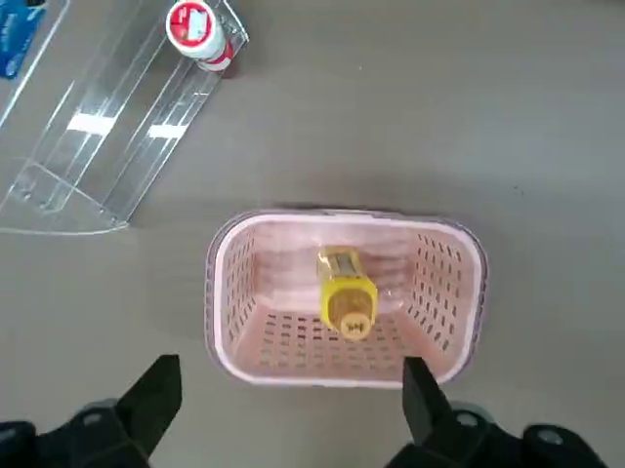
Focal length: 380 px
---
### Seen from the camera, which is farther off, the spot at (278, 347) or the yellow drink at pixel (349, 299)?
spot at (278, 347)

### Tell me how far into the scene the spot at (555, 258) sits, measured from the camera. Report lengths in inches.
23.2

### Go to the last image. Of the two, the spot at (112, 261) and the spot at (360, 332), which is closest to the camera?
spot at (360, 332)

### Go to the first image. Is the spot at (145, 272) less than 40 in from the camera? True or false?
True.

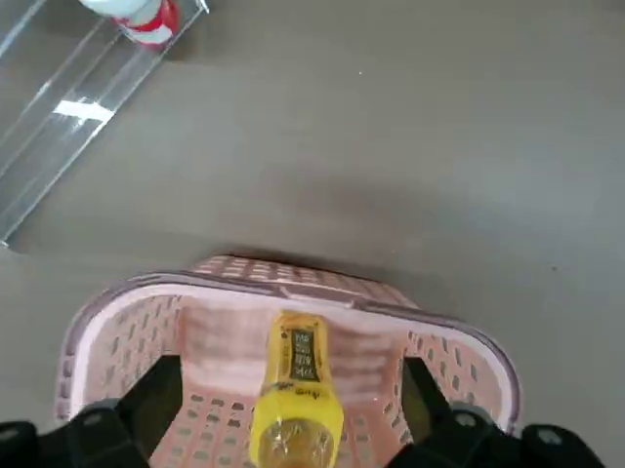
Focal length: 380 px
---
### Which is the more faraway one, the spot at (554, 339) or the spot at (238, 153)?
spot at (554, 339)

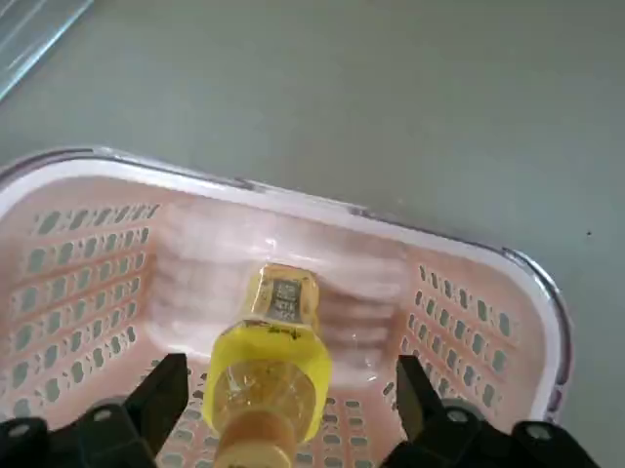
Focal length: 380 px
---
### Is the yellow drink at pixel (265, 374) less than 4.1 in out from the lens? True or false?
False.

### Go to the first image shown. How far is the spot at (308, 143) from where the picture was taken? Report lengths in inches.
21.3

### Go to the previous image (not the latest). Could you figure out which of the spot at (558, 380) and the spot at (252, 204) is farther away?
spot at (558, 380)

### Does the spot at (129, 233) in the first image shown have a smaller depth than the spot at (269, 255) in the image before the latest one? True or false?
False.

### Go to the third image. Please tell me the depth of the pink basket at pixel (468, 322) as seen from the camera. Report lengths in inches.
9.9

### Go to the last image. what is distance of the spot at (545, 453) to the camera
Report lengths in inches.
3.3

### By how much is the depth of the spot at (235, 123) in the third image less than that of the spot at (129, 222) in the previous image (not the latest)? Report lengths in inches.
2.3

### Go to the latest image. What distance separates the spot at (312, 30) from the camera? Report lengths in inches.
12.7

